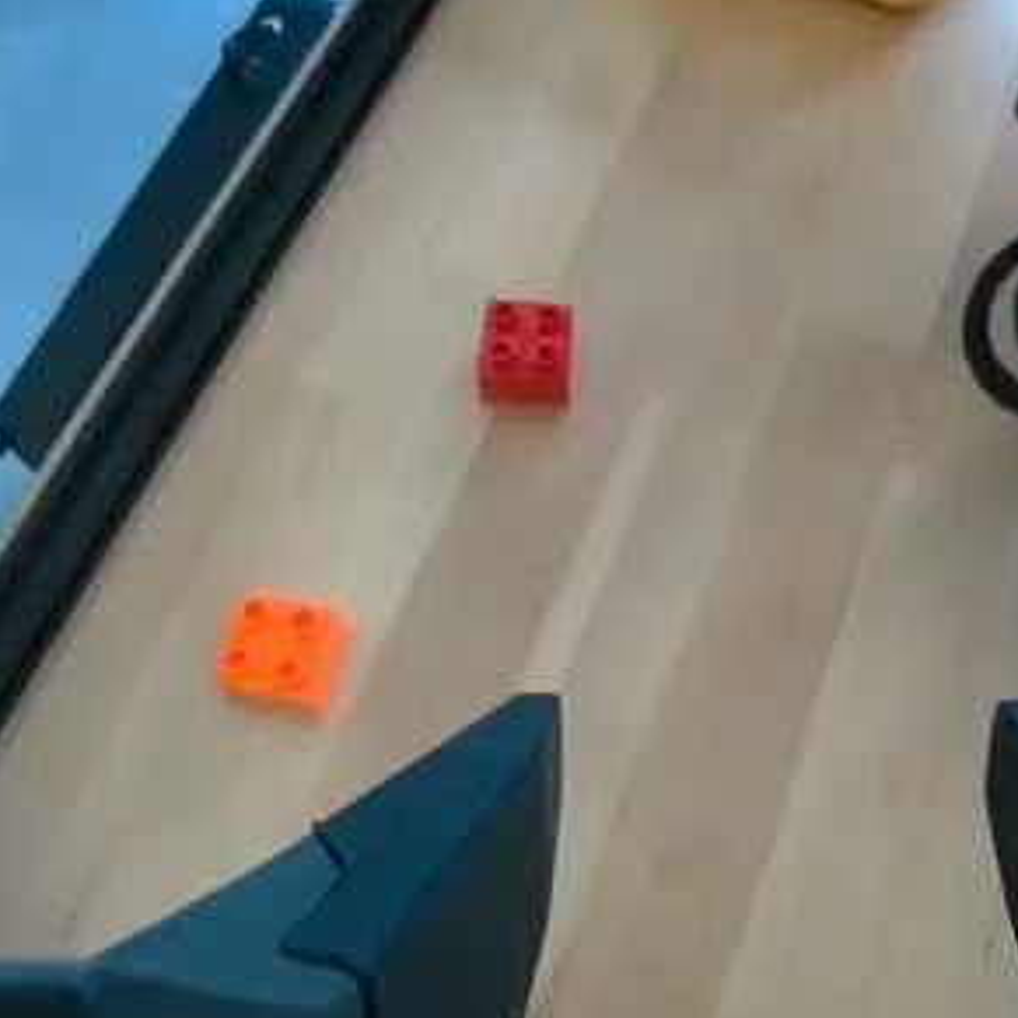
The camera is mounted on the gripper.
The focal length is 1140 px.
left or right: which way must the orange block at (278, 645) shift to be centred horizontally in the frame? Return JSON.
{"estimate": "right"}
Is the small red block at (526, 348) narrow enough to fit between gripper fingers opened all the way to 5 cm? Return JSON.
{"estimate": true}
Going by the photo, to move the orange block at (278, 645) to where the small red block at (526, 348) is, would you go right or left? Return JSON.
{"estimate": "right"}
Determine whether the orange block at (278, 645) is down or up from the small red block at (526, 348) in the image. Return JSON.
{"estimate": "down"}
